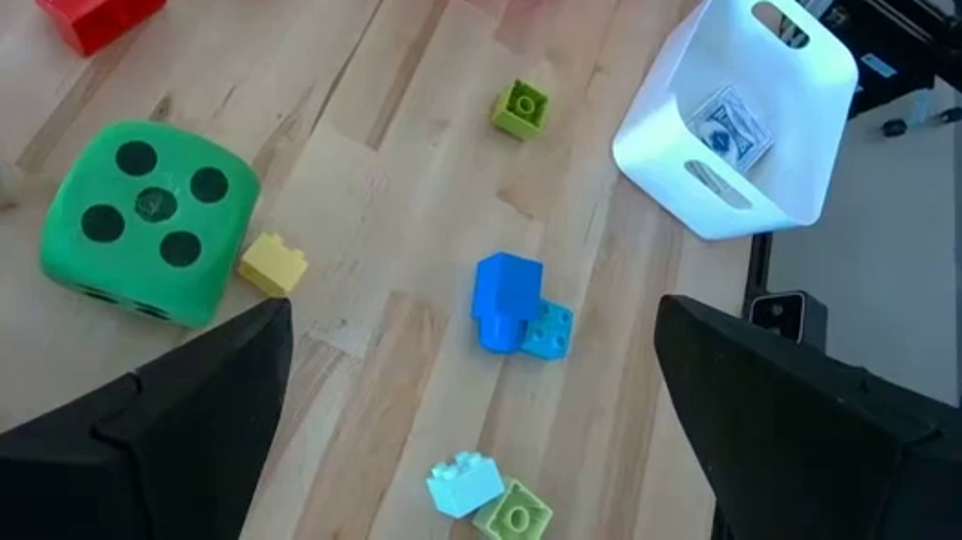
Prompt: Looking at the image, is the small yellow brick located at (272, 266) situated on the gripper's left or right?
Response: left

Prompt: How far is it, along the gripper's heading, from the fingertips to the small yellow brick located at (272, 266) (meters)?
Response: ~0.194 m

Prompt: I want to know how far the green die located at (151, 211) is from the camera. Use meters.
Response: ~0.261 m

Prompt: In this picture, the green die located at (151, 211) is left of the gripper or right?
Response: left

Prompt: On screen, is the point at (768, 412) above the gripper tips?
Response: no

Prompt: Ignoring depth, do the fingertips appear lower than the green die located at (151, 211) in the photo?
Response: yes

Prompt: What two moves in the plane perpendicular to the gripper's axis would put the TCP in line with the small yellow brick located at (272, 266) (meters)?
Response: 0.094 m to the left / 0.079 m down

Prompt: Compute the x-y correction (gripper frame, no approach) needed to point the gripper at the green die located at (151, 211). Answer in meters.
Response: 0.132 m to the left / 0.032 m down

